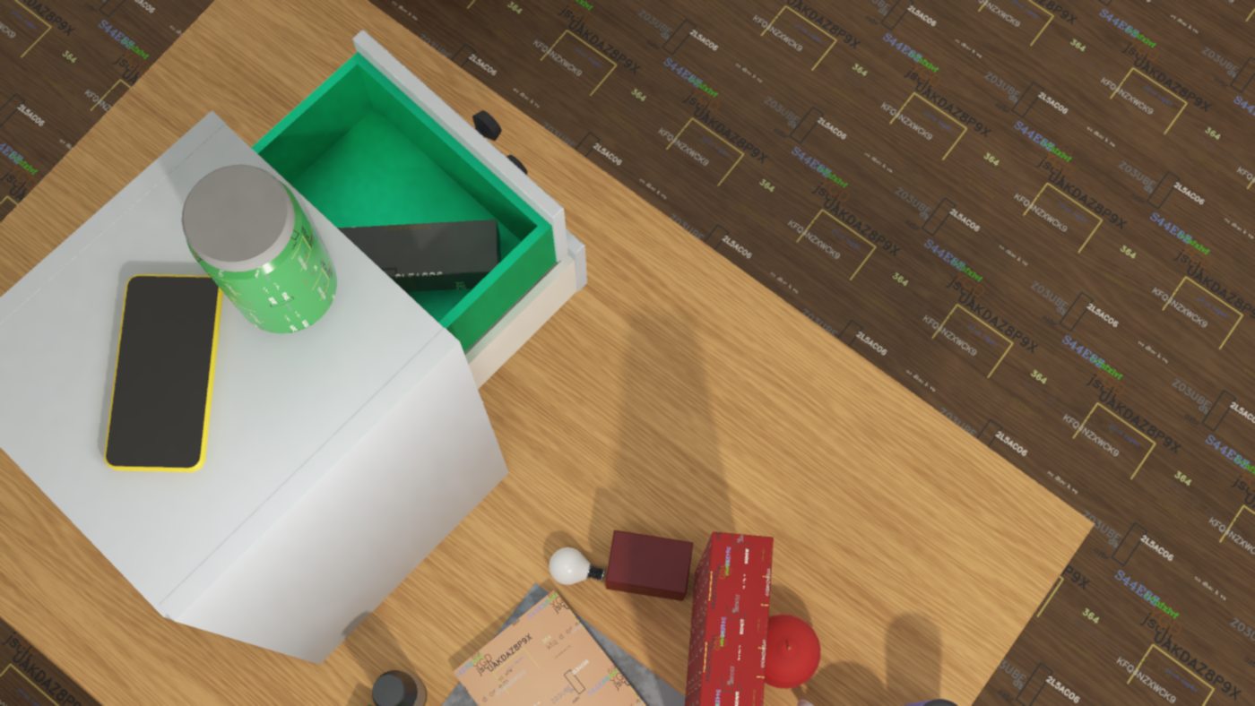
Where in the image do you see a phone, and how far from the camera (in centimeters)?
(164,374), 101.8 centimeters

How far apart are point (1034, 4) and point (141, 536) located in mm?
1998

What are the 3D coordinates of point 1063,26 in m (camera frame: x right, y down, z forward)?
(0.779, -0.583, 2.485)

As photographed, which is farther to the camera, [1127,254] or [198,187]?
[1127,254]

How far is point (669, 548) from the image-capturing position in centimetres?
142.8

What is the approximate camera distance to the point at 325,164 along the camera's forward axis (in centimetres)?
120.2

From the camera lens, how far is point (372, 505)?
3.844ft

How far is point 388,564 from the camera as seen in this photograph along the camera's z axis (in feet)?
4.521

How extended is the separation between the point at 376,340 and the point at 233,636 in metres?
0.286

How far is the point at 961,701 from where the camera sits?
1455 millimetres

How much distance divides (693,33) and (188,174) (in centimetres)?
153.7

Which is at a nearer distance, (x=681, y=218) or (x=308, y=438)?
(x=308, y=438)

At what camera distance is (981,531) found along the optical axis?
59.26 inches

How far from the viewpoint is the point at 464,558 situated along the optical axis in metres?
1.492

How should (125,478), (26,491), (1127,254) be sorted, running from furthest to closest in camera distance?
(1127,254), (26,491), (125,478)

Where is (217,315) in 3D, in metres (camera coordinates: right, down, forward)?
(-0.304, -0.028, 1.031)

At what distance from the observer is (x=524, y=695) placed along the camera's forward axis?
143.4 centimetres

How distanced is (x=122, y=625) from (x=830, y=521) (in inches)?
29.97

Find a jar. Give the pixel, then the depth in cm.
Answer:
(259, 248), 89.7 cm
